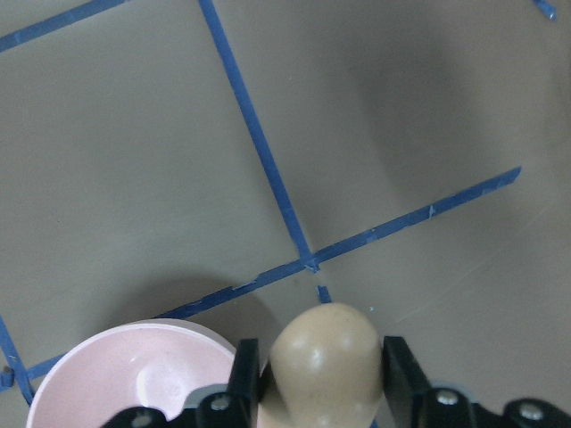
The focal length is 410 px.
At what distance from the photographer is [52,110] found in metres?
0.317

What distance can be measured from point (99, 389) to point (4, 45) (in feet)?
0.876

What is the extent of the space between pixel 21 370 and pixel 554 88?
18.64 inches

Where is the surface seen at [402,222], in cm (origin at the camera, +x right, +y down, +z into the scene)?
(9.0, 0.7, 32.9)

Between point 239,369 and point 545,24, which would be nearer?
point 239,369

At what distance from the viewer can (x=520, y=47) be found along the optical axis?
1.082ft

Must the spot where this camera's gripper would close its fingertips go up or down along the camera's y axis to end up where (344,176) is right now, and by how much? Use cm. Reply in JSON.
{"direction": "up", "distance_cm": 8.7}

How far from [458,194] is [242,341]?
0.242 m

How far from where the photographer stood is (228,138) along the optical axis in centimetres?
32.6

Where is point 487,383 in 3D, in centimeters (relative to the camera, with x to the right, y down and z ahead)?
(16.7, 14.4, 34.6)

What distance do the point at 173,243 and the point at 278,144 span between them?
11.4 cm

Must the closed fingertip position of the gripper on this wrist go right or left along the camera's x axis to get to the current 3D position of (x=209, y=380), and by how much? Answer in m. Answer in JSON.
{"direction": "left", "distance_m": 0.072}

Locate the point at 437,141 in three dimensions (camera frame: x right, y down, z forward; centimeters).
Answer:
(11.8, -5.7, 32.8)

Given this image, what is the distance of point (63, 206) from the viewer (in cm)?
31.8

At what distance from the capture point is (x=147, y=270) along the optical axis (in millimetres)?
323

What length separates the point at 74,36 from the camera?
0.313 metres

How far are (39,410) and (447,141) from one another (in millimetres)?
348

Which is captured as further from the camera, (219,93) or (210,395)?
(219,93)

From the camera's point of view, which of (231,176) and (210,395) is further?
(231,176)

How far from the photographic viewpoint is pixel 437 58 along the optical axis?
1.073 feet

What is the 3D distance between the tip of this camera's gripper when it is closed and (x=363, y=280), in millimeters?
176

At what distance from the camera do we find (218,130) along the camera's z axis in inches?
12.83

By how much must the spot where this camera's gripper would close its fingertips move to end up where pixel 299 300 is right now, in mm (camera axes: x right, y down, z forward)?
(-4, 11, 168)

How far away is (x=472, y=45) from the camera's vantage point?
32.8 centimetres

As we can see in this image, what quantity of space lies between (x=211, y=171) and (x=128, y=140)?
0.068 meters
